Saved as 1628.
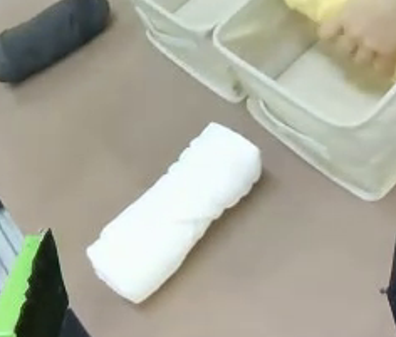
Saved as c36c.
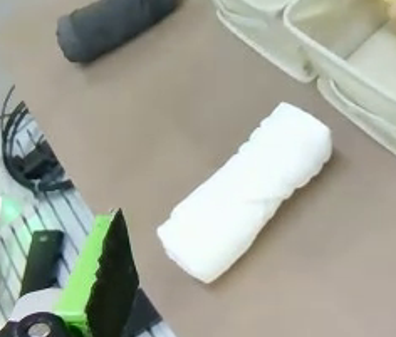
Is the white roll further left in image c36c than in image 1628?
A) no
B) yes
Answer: A
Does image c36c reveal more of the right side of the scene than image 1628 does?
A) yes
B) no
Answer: B
